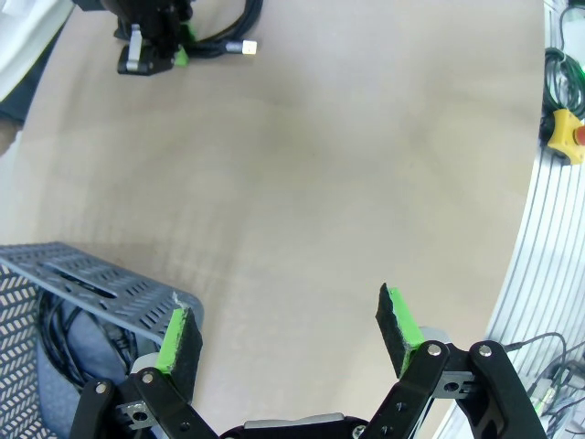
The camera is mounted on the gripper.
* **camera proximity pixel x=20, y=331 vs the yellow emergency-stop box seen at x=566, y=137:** pixel x=20, y=331
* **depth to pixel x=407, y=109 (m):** 0.311
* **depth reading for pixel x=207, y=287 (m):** 0.314
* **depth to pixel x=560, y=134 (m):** 0.416
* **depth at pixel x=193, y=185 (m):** 0.307
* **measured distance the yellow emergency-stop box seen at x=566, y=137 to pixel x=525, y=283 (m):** 0.265
